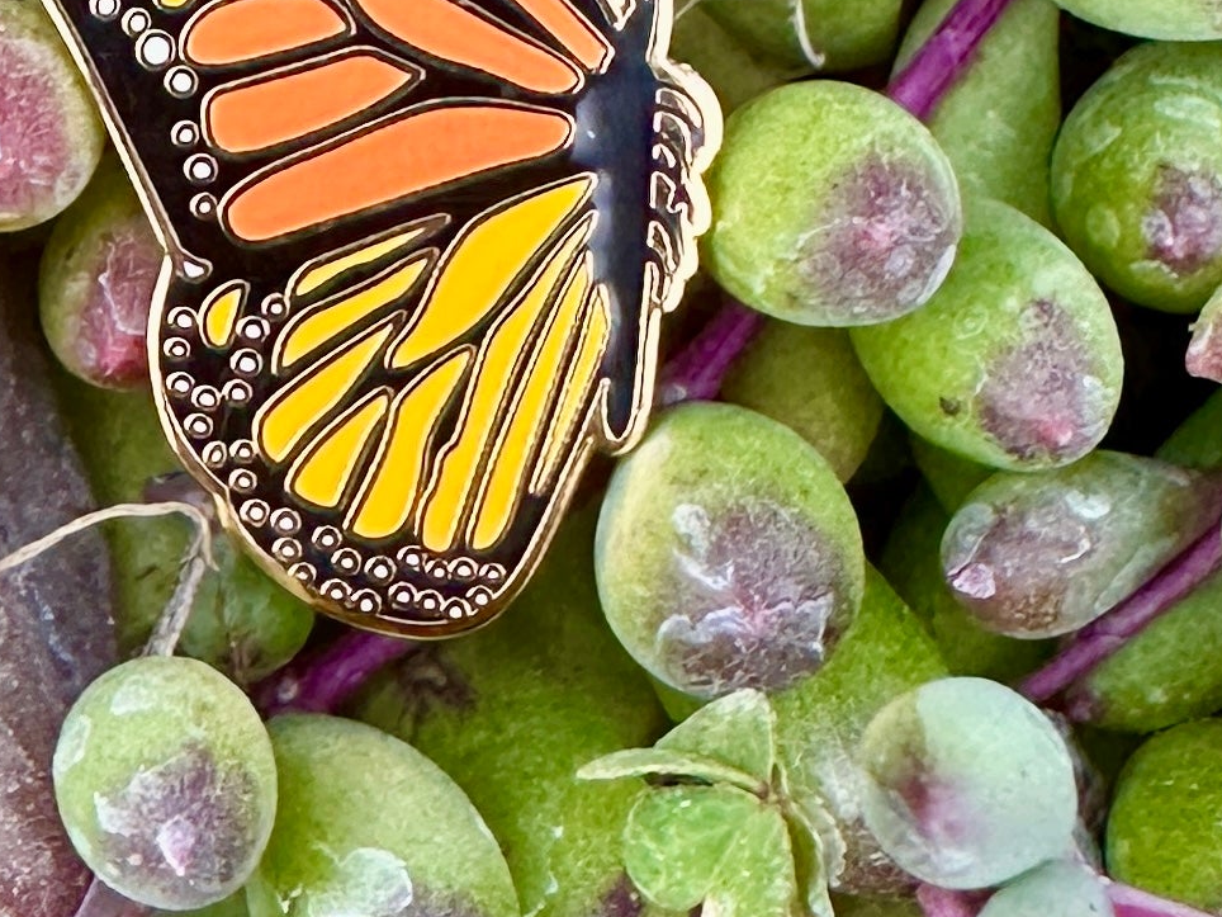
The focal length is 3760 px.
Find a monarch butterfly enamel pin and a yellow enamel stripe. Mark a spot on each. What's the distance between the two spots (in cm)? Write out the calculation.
Monarch butterfly enamel pin: at (382, 147), depth ≈ 13.2 cm
Yellow enamel stripe: at (489, 403), depth ≈ 13.3 cm
Difference across the image ≈ 1.0 cm
Depth difference = 13.3 - 13.2 = 0.1 cm
Straight-line distance = √(difference across the image² + depth difference²) = √(1.0² + 0.1²) = 1.0 cm
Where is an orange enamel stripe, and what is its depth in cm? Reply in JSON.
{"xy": [389, 164], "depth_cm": 13.2}
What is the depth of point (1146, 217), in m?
0.13
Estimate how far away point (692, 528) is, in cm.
12.8
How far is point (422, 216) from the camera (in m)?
0.13
